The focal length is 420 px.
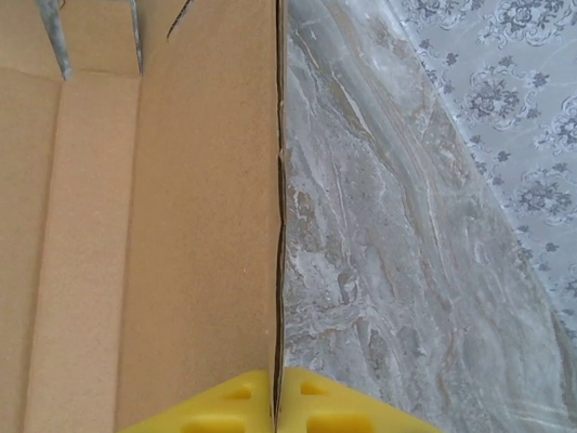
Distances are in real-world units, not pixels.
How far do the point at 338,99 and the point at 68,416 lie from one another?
0.32 metres

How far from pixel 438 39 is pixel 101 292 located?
0.40m

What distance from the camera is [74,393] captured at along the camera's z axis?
0.23 metres

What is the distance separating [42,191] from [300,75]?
0.733 feet

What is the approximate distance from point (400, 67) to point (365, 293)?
22.9cm

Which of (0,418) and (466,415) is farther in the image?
(466,415)

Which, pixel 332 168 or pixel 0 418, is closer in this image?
pixel 0 418

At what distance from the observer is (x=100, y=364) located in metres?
0.24

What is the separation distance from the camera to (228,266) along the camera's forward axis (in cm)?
13.3

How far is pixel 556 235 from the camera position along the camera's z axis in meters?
0.46

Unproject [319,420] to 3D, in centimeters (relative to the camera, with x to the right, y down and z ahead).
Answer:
(0.5, 3.5, 7.1)

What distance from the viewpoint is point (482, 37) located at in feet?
1.36

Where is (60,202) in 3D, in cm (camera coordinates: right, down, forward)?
(-14.1, -0.8, 25.4)

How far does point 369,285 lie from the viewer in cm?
36.1

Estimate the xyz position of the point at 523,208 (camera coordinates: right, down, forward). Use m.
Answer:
(0.257, -0.009, 0.473)

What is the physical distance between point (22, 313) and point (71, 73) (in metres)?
0.16

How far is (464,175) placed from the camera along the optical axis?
44.7 centimetres

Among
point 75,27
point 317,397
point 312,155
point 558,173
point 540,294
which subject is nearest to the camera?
point 317,397

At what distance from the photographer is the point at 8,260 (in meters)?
0.23

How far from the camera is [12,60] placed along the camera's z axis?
0.846 ft

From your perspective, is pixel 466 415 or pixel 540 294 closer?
pixel 466 415

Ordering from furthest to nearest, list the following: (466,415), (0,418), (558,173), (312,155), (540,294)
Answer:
(540,294) → (558,173) → (466,415) → (312,155) → (0,418)

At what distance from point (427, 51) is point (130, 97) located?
322 millimetres
